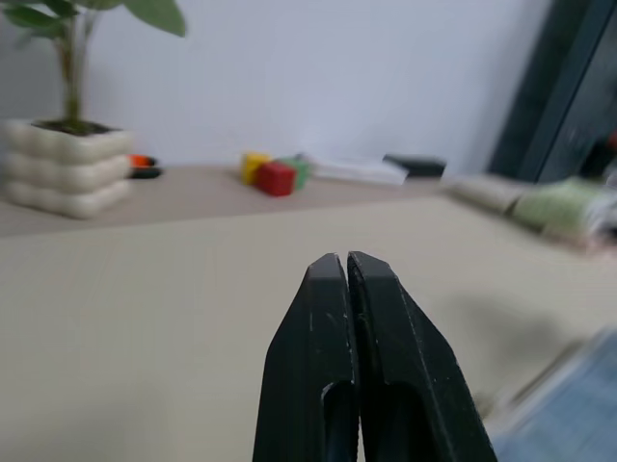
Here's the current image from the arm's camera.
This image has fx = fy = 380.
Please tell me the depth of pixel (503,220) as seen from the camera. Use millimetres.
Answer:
approx. 661 millimetres
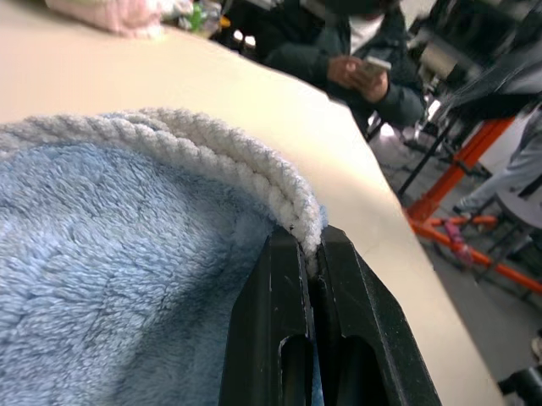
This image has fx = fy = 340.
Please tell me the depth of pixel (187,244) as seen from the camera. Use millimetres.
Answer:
approx. 93 millimetres
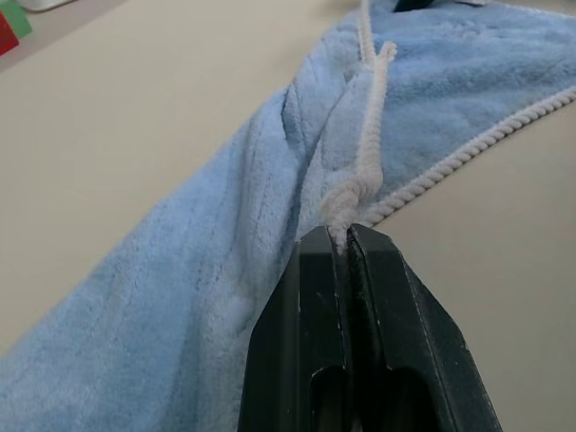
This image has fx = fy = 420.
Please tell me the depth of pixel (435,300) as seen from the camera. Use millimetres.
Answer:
approx. 69 millimetres
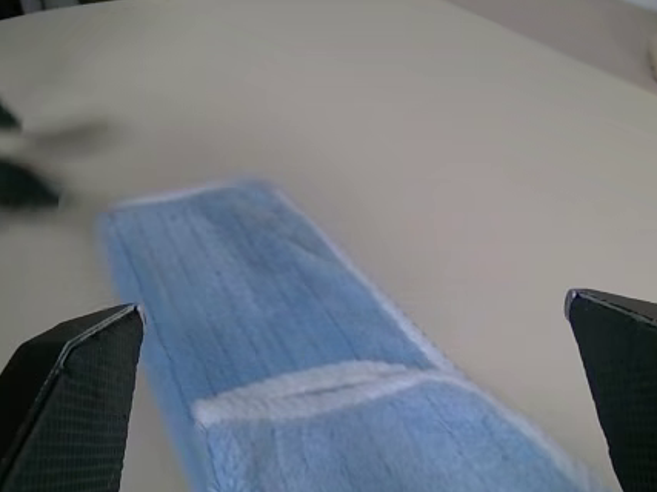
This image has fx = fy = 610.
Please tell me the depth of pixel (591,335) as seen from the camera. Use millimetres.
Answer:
approx. 96 millimetres
